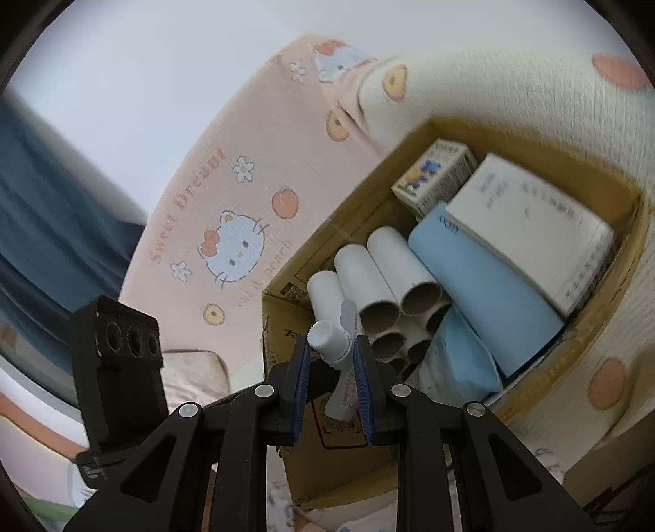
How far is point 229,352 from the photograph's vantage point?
2.034 feet

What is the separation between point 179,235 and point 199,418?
19.81 inches

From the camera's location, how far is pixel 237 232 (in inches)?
20.00

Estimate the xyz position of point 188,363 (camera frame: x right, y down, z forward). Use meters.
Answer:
(-0.373, 0.243, 0.573)

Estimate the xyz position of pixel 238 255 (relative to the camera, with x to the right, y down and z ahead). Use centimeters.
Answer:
(-19.7, -4.1, 53.5)

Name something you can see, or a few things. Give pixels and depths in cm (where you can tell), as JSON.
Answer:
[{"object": "light blue roll", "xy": [482, 286], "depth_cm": 15.5}, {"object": "dark blue curtain", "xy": [48, 213]}, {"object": "white carton", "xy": [527, 236], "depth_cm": 12.8}, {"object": "ribbed white cap", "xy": [325, 337], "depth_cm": 11.5}]

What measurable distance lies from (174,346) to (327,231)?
60.3 cm

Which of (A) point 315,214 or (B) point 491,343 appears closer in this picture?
(B) point 491,343

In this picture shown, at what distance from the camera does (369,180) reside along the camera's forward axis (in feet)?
0.837

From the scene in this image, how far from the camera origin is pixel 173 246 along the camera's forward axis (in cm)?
47.0

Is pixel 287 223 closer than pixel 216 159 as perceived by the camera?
No

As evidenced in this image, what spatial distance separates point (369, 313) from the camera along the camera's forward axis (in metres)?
0.220

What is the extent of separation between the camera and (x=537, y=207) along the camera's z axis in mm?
126

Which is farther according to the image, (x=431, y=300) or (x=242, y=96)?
(x=242, y=96)

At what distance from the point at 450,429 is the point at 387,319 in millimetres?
157

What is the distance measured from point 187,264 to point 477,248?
545 millimetres

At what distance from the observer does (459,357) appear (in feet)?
0.582

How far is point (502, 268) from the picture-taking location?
144mm
